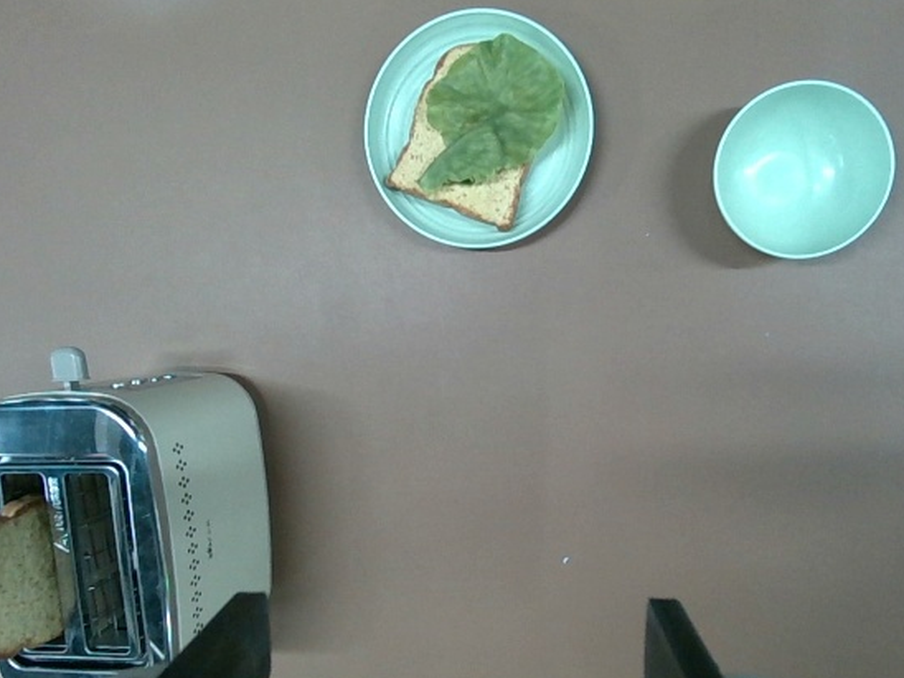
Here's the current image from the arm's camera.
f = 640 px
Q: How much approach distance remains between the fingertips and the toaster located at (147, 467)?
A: ~28.9 cm
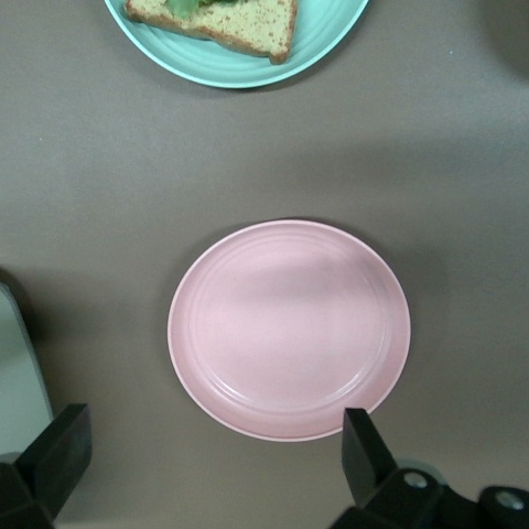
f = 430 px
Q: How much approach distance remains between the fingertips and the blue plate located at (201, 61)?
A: ~16.6 cm
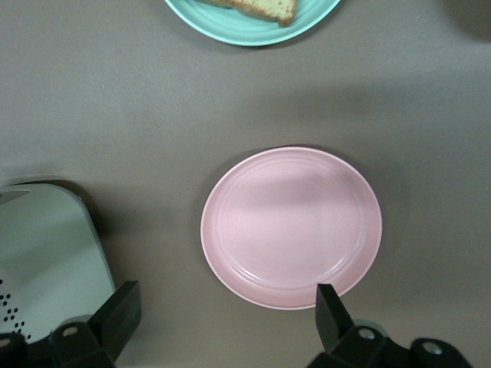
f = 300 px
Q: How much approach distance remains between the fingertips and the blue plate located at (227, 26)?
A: ~13.6 cm
